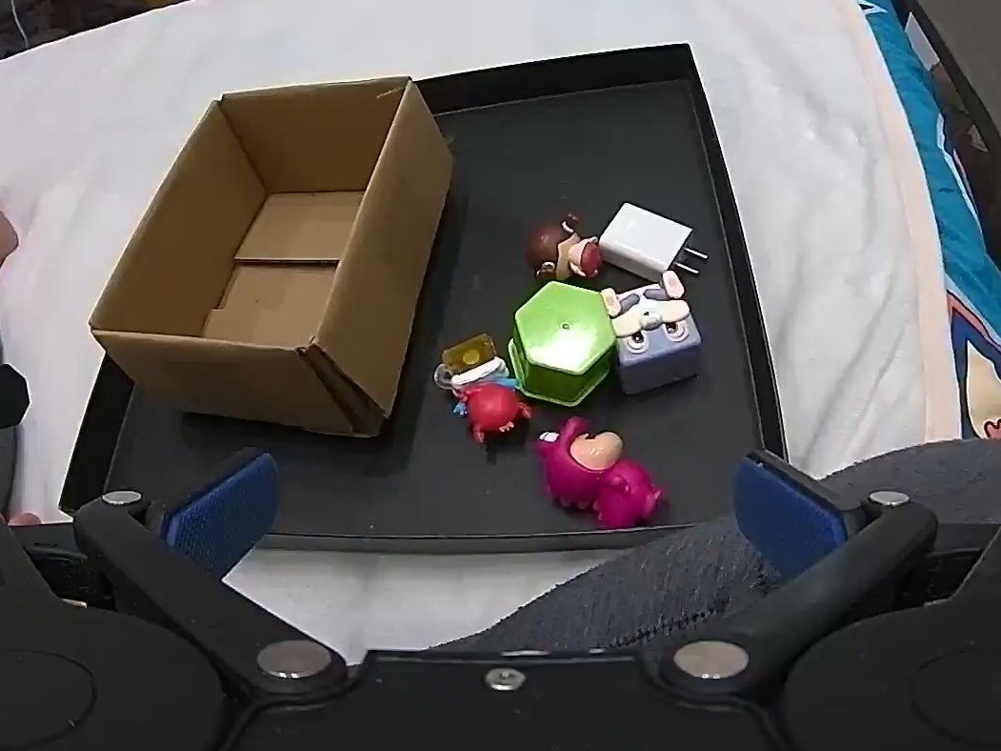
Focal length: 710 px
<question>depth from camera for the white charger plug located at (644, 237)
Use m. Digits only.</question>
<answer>0.410</answer>
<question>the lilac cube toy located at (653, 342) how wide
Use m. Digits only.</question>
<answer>0.041</answer>
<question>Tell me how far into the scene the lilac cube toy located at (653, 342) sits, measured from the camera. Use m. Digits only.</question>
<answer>0.351</answer>
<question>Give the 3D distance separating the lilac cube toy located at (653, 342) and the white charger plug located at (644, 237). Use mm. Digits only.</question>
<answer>82</answer>
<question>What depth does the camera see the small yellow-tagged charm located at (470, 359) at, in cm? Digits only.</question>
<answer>38.2</answer>
